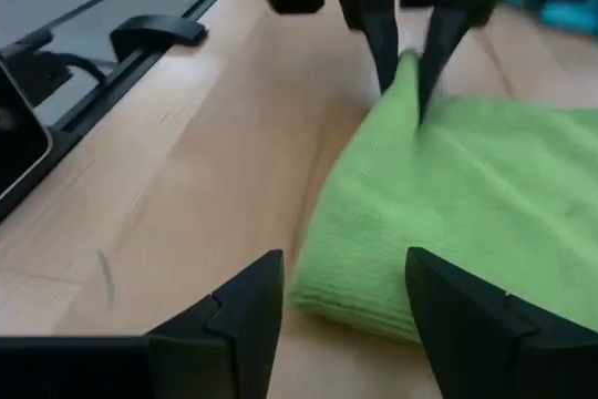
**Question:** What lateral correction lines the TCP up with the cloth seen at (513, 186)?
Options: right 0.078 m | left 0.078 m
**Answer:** right 0.078 m

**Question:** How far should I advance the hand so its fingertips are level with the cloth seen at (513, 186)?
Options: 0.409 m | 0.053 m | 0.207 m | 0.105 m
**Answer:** 0.053 m

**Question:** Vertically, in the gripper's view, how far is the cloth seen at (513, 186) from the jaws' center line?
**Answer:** Up 0.007 m

